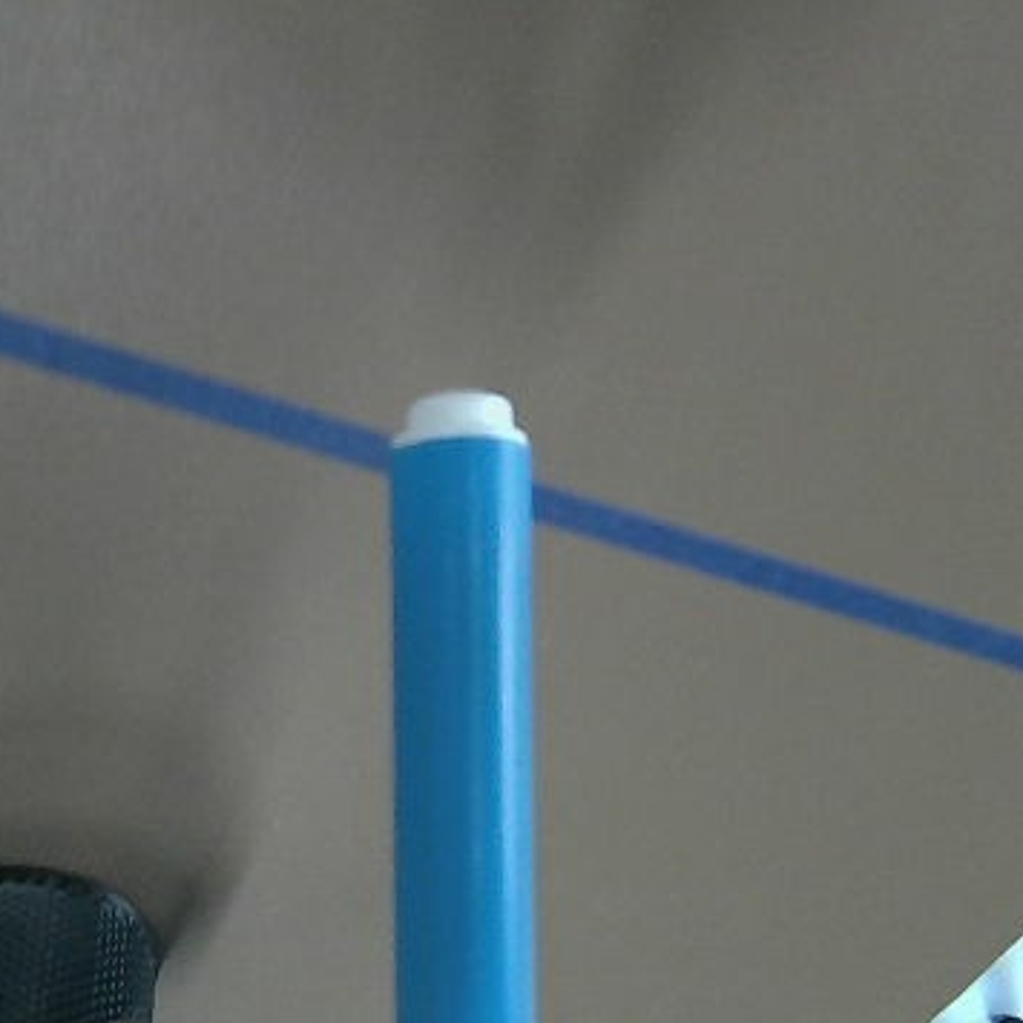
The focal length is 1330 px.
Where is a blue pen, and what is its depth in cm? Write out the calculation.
Pixel: (461, 863)
Opposite edges: (395, 872), (533, 871)
Span in the image = √((533 - 395)² + (872 - 871)²) = 138 px
Actual span ≈ 1.4 cm
Depth = focal length × actual span / span in the image = 1330 × 1.4 / 138 = 13.5 cm
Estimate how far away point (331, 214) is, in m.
0.27
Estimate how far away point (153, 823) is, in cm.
37.3
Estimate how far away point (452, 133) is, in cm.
25.7
